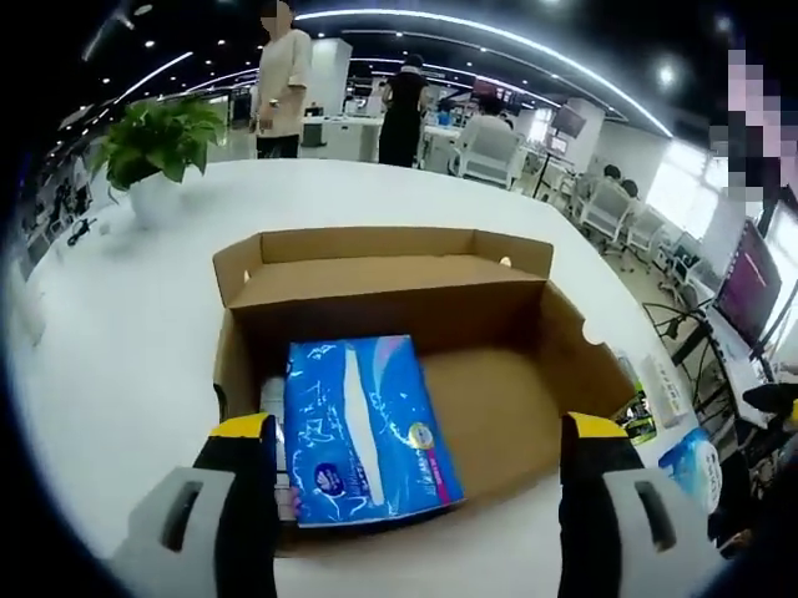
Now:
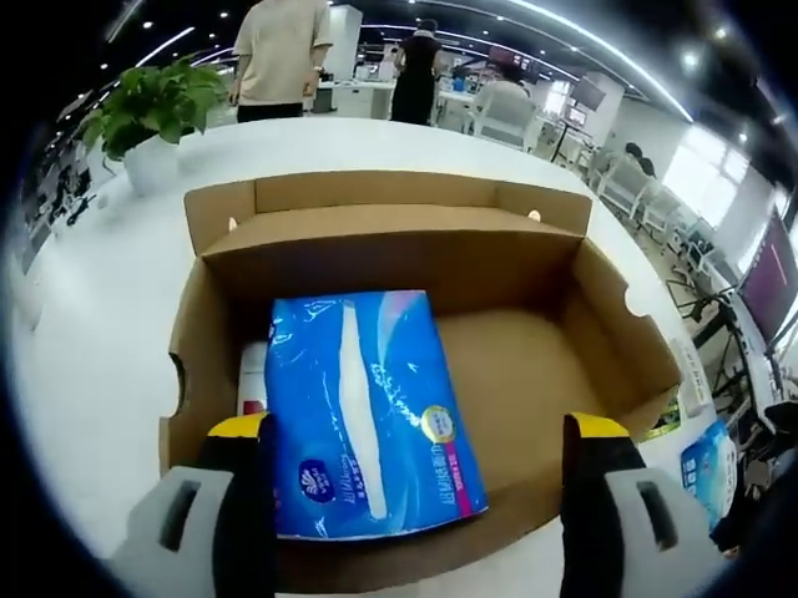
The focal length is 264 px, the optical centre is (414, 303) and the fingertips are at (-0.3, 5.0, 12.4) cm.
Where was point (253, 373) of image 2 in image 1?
[273, 401]
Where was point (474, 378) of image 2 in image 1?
[453, 402]
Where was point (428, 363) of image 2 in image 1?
[414, 391]
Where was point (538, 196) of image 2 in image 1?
[508, 244]
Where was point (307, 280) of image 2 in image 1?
[314, 327]
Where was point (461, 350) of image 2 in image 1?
[442, 381]
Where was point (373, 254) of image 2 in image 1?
[368, 308]
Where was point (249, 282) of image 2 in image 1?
[268, 328]
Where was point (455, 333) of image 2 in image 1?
[436, 367]
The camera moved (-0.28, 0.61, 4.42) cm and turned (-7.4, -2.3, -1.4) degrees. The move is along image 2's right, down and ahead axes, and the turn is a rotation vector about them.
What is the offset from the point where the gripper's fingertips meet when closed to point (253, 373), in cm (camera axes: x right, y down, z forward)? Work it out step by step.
In image 1: (273, 401)
Lens distortion: noticeable, but triangulation still works here
Without the rotation = (273, 401) rotated by (7.4, 2.3, 1.4) degrees = (289, 359)
Parallax in x = 289 - 253 = 36 px
Pixels from centre = 289 - 414 = -125 px
Depth = (focal length * move right - pixels from centre * move ahead) / parallax = (264 * (-0.28) - (-125) * 4.42) / 36 = (-73.92 - (-552.5)) / 36 = 478.58 / 36 = 13.3 cm
Right of the camera ~ -9.7 cm
Down from the camera ~ 4.2 cm
From the fingertips = (right, down, depth) - fingertips = (-9.7, 4.2, 13.3) - (-0.3, 5.0, 12.4) = (-9.4, -0.8, 0.9) cm
Would closing now pinch that exact spot? no
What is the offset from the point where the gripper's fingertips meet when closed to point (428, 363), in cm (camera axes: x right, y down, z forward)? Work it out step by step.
In image 1: (414, 391)
Lens distortion: small
Without the rotation = (414, 391) rotated by (7.4, 2.3, 1.4) degrees = (423, 355)
Parallax in y = 355 - 363 = -8 px, too small to triangulate
Depth ~ 13.5 cm
Right of the camera = (x - centre x) * depth / focal length = (428 - 414) * 13.5 / 264 = 0.7 cm
Down from the camera = (y - centre y) * depth / focal length = (363 - 303) * 13.5 / 264 = 3.1 cm
From the fingertips = (right, down, depth) - fingertips = (0.7, 3.1, 13.5) - (-0.3, 5.0, 12.4) = (1.0, -1.9, 1.1) cm
Would closing now pinch that exact spot? no
